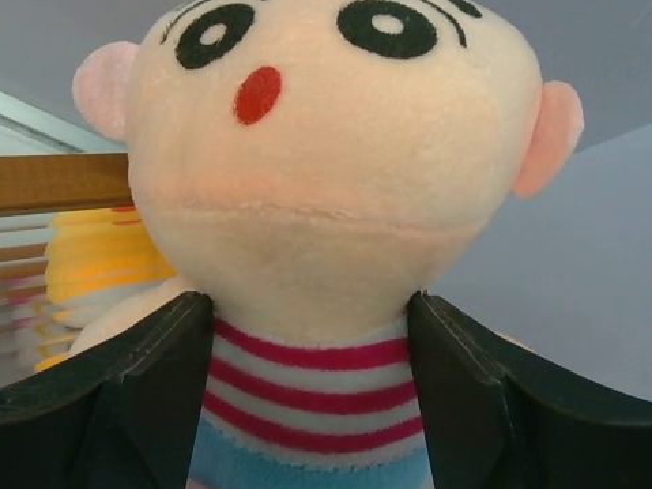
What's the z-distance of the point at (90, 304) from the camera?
About 24 cm
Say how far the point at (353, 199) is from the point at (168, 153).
About 4 cm
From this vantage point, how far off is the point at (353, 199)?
About 10 cm
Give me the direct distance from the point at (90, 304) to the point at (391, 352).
About 17 cm
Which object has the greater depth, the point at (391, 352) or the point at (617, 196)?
The point at (617, 196)
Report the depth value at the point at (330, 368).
About 13 cm
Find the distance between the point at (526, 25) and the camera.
About 30 cm
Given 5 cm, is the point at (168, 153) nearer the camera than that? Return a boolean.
False
